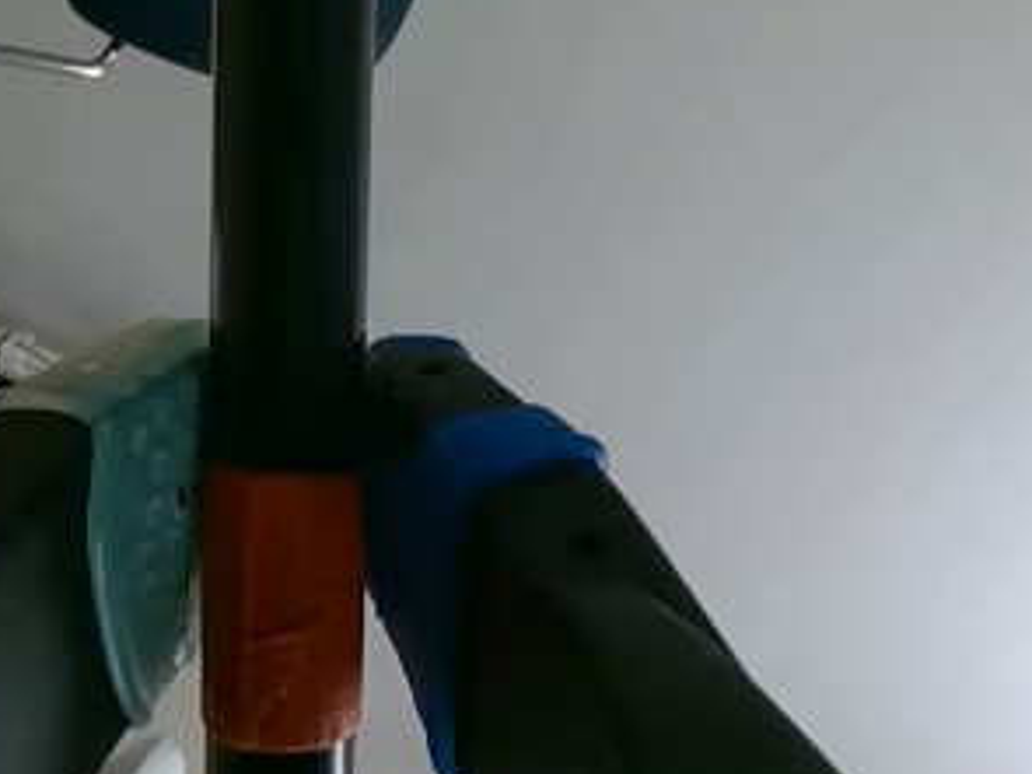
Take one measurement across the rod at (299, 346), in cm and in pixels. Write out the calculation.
Real size ≈ 1.2 cm
Edges: (210, 344), (360, 348)
Size in pixels = √((360 - 210)² + (348 - 344)²) = 150 px
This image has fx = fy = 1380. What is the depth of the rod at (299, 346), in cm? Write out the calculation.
Depth = focal length × real size / size in pixels = 1380 × 1.2 / 150 = 11.0 cm
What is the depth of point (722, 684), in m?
0.075
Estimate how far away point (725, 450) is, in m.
1.564
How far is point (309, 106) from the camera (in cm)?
10.8
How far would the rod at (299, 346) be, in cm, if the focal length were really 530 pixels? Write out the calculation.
Depth = focal length × real size / size in pixels = 530 × 1.2 / 150 = 4.2 cm
